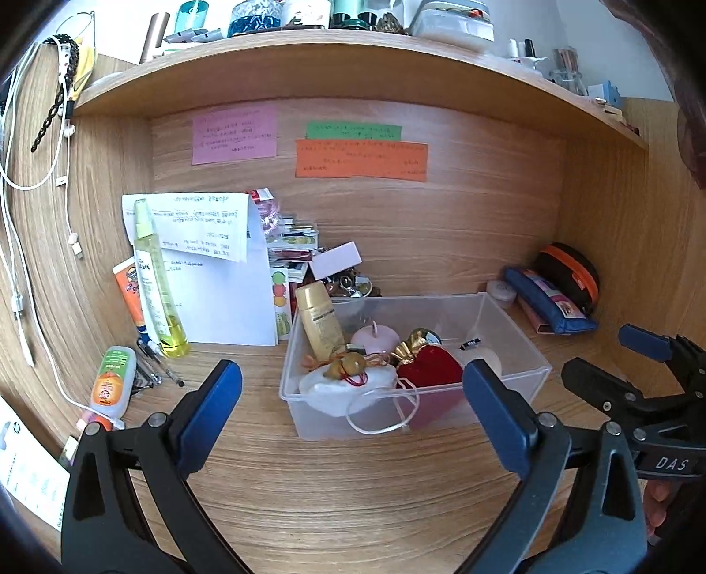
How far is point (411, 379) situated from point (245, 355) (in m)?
0.22

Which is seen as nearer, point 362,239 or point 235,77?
point 235,77

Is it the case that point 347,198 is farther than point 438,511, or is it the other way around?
point 347,198

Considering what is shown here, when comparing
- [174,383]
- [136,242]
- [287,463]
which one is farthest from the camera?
[174,383]

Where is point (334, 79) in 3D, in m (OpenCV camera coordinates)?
(-0.022, -0.249, 0.259)

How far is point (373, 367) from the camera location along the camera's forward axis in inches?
9.06

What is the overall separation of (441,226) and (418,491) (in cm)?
40.1

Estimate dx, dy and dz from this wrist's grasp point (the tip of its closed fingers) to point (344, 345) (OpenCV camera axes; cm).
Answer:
(-1.0, 3.7, 19.1)

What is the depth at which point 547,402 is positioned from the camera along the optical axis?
0.832 ft

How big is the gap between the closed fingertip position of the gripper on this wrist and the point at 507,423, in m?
0.08

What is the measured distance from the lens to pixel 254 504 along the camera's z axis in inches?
6.36

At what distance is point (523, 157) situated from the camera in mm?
393

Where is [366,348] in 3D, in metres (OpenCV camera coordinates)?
(0.016, 0.071, 0.302)

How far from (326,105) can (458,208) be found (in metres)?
0.28

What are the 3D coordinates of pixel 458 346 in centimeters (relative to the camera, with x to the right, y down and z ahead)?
(15.1, 8.8, 36.2)

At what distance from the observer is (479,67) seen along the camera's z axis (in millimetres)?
179

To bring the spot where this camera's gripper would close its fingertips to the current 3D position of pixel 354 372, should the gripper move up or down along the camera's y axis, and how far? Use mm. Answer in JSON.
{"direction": "down", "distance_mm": 34}

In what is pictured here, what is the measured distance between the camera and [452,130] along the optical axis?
0.37 metres

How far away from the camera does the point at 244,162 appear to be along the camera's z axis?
37.2cm

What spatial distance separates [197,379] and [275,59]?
14.75 inches

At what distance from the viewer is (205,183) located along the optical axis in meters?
0.38

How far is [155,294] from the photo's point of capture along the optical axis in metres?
0.28

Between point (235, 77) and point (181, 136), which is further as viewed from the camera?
point (181, 136)

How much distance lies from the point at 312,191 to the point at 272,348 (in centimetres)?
24.4

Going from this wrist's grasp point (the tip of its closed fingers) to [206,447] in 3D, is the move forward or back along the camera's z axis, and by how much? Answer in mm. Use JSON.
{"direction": "back", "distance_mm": 60}

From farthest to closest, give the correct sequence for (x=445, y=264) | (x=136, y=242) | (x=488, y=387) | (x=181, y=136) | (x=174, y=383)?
(x=445, y=264) > (x=181, y=136) > (x=174, y=383) > (x=136, y=242) > (x=488, y=387)

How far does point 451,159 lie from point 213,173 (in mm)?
391
